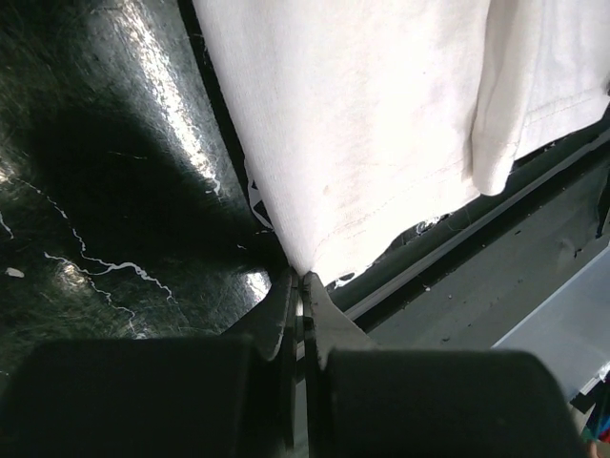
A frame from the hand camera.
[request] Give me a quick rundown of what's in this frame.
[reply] A dark gripper comes in from the bottom, with its fingertips at the corner of a white cloth. The cloth lies over a glossy black surface with pale, crack-like marks on the left. On the right there's a dark grey edge or ledge running diagonally, plus a translucent pale item at the lower right.
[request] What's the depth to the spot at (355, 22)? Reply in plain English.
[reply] The spot at (355, 22) appears at a camera distance of 5 inches.
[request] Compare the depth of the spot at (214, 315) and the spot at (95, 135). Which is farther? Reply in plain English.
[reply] Of the spot at (214, 315) and the spot at (95, 135), the one with the larger depth is the spot at (214, 315).
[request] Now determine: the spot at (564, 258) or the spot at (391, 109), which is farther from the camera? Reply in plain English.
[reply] Of the pair the spot at (564, 258) and the spot at (391, 109), the one farther out is the spot at (564, 258).
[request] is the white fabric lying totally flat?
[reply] No, part is folded or bunched
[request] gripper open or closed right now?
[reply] It looks closed, with the fingertips pinched together.
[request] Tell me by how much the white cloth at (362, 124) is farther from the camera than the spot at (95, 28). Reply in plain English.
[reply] The extra depth of the white cloth at (362, 124) over the spot at (95, 28) is 2 inches.
